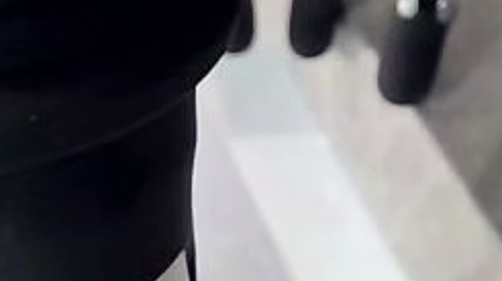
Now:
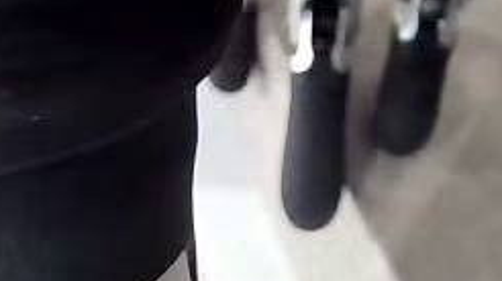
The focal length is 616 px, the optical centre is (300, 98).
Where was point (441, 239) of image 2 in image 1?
[495, 138]
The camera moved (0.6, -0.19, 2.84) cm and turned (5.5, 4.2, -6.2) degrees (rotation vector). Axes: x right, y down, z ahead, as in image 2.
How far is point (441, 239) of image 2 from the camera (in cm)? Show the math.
In image 1: (495, 138)
Lens distortion: small
With the camera's turn undone = (495, 138) rotated by (-5.5, -4.2, 6.2) degrees = (440, 215)
Parallax in y = 215 - 239 = -24 px
Pixels from centre = 215 - 98 = 117 px
Depth = (focal length * move down - pixels from centre * move ahead) / parallax = (616 * (-0.19) - 117 * 2.84) / (-24) = (-117.04 - 332.28) / (-24) = -449.32 / (-24) = 18.7 cm
